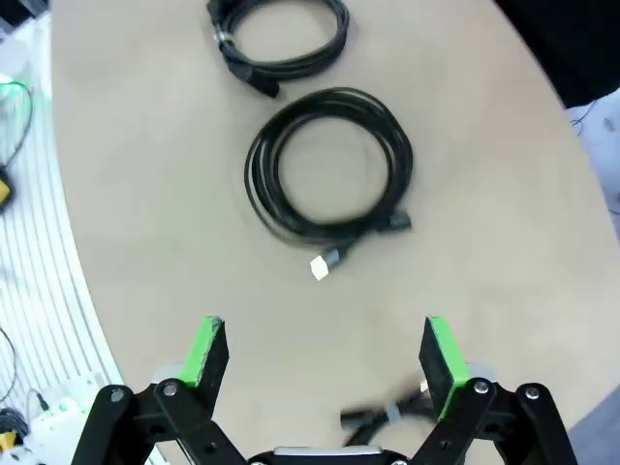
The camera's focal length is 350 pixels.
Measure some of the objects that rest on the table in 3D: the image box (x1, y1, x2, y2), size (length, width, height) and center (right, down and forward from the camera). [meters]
1. coiled black cable: [244, 88, 414, 279]; [0.161, 0.157, 0.015]; [0.021, -0.057, 0.325] m

